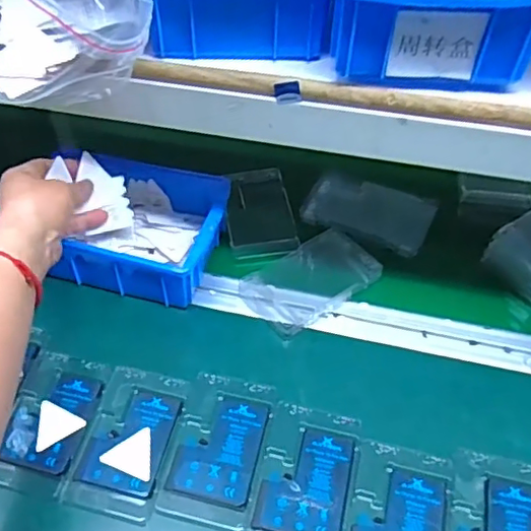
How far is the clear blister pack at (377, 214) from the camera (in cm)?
64.3
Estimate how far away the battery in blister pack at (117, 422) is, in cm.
51.0
